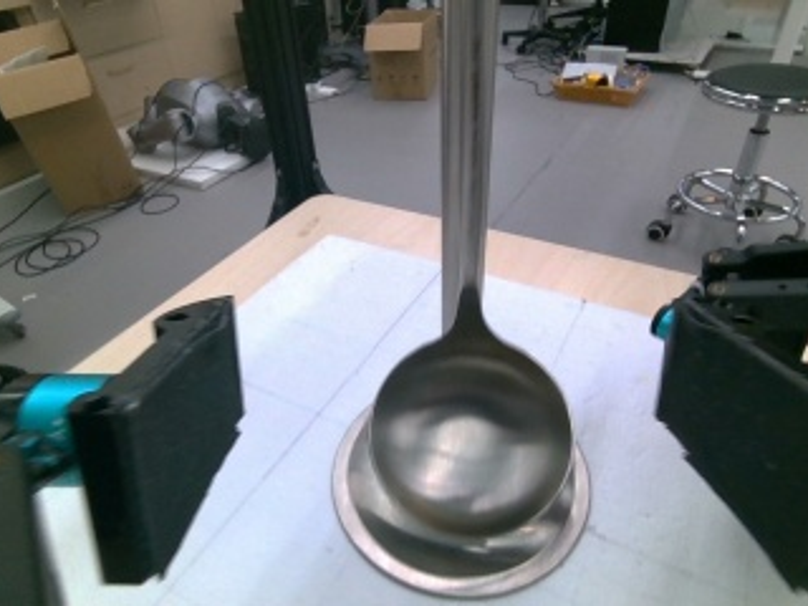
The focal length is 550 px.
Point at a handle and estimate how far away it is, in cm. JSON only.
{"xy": [465, 145], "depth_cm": 19.6}
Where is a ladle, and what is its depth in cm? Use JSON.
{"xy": [460, 488], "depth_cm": 18.3}
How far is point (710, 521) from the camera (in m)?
0.291
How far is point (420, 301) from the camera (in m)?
0.456
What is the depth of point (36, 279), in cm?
170.1
